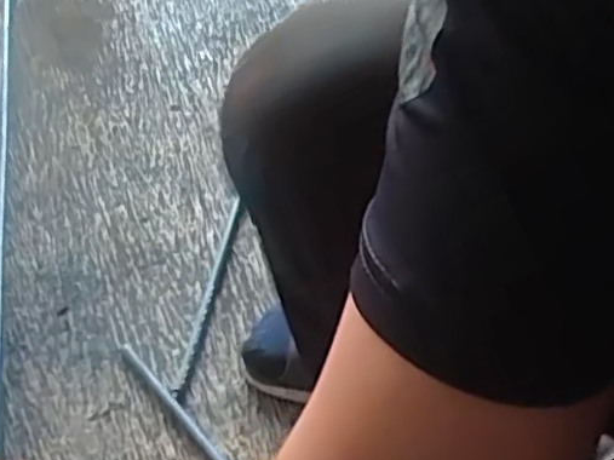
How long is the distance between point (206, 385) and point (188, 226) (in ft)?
0.729

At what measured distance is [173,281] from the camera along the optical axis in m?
0.846

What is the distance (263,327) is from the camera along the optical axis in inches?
30.02

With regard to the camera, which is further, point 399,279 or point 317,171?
point 317,171

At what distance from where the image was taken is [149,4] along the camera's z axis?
121.5cm

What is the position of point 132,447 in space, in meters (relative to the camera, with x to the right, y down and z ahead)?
(-0.169, 0.211, 0.717)

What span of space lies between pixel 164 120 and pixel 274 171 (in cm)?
68.2

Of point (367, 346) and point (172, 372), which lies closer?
point (367, 346)

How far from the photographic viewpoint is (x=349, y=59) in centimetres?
36.3

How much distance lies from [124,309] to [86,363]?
0.075 meters

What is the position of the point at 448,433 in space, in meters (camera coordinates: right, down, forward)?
(0.042, 0.060, 0.223)

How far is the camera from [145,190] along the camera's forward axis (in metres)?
0.944

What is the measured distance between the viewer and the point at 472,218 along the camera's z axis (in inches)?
8.22

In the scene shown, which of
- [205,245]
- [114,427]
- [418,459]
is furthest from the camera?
[205,245]

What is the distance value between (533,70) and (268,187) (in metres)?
0.215

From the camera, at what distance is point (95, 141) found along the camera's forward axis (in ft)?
3.322

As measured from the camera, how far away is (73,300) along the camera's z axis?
32.64 inches

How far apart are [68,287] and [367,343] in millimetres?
673

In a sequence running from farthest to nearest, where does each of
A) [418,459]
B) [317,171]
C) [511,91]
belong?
[317,171], [418,459], [511,91]

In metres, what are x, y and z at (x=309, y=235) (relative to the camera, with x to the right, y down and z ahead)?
(0.001, 0.003, 0.427)

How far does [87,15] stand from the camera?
121.1 centimetres

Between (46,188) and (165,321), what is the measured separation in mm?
274

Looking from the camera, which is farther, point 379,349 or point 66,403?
point 66,403
